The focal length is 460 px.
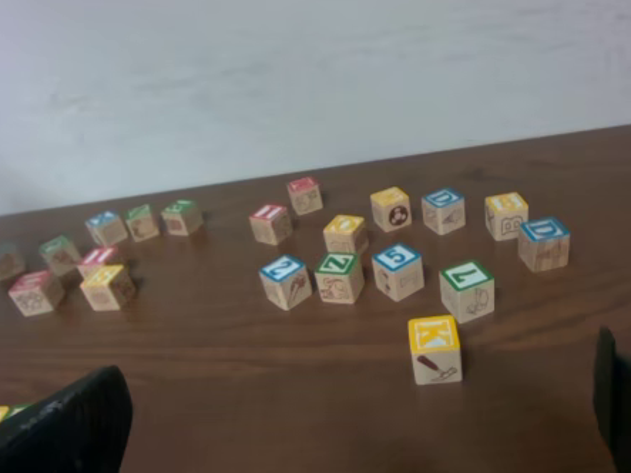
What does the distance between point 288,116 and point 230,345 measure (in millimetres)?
336

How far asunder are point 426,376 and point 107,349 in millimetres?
267

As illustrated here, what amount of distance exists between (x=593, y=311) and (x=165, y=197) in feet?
1.774

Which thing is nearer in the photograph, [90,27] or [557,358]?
[557,358]

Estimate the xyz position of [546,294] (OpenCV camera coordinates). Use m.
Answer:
(0.176, 0.044, 0.339)

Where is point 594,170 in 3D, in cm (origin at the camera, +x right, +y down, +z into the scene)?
(30.7, -7.3, 48.2)

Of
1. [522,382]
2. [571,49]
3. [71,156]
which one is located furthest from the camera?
[71,156]

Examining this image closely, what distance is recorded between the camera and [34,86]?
616 millimetres

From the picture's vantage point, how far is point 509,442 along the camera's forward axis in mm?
250

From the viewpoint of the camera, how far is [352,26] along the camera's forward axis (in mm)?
538

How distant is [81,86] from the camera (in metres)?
0.609

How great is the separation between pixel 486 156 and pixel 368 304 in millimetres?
299

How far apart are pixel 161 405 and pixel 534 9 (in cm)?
55.1

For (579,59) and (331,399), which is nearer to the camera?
(331,399)

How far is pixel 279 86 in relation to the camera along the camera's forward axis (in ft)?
1.912

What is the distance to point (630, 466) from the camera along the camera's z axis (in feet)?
0.262

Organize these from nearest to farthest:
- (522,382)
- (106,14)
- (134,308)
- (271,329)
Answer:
(522,382) → (271,329) → (134,308) → (106,14)

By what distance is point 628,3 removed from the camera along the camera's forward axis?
49.4 cm

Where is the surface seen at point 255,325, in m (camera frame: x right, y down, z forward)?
(-0.048, 0.073, 0.384)

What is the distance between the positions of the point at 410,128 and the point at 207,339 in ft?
1.225

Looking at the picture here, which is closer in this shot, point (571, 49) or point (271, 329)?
point (271, 329)

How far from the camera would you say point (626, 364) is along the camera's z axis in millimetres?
81

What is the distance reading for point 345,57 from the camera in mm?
556
